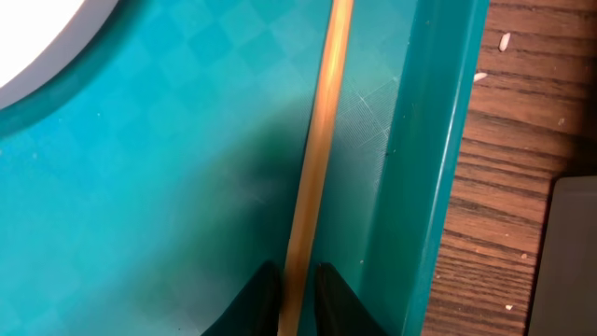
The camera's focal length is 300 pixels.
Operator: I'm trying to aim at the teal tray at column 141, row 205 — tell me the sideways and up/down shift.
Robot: 5.3 centimetres to the left, 1.6 centimetres up
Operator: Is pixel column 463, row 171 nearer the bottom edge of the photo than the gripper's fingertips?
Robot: no
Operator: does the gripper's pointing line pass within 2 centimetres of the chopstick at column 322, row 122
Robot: no
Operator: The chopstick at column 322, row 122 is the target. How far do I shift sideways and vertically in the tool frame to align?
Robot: 0.9 centimetres to the right, 4.3 centimetres up
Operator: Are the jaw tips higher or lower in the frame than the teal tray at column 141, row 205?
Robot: lower
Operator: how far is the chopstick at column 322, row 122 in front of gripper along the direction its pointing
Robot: 2.4 centimetres
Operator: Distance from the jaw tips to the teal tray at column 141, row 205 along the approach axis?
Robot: 1.6 centimetres
